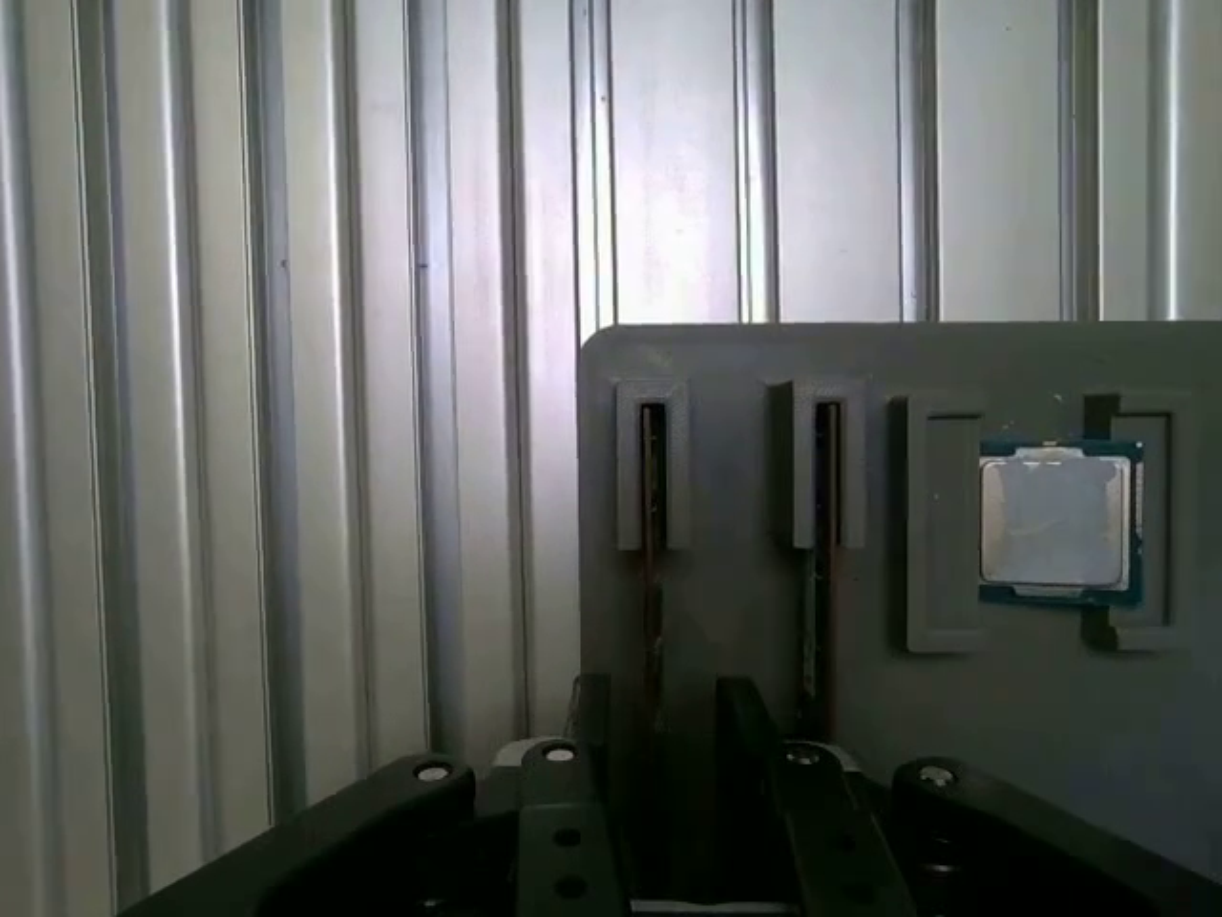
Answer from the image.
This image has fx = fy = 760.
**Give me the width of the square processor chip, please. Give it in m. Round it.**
0.03 meters

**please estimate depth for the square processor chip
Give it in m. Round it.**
0.17 meters

